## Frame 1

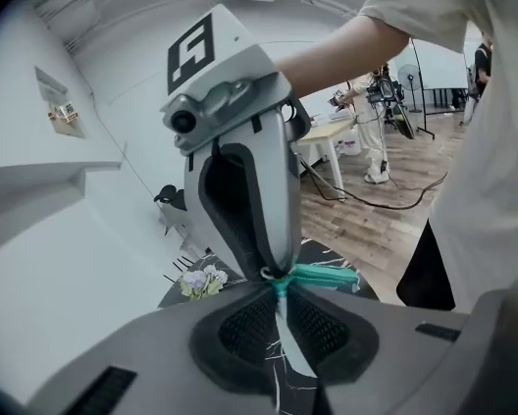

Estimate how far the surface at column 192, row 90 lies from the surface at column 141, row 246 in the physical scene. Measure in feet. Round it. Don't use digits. Four feet.
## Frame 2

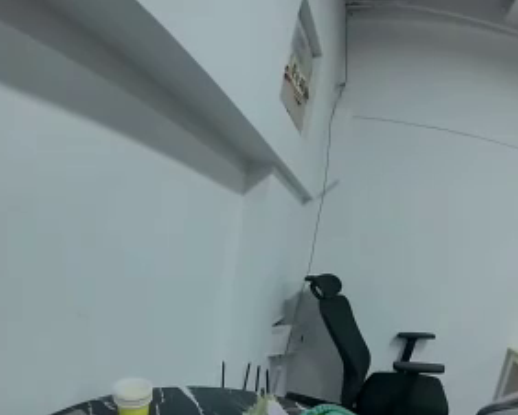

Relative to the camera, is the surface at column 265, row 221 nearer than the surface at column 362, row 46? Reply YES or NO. YES.
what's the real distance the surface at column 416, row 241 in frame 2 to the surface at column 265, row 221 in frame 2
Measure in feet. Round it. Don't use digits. Three feet.
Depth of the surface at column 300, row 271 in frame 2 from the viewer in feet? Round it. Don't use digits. Six feet.
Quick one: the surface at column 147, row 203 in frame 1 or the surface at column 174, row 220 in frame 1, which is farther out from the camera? The surface at column 174, row 220 in frame 1.
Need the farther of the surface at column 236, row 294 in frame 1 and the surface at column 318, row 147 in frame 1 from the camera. The surface at column 318, row 147 in frame 1.
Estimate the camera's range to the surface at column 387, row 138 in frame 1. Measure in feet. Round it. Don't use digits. Seven feet.
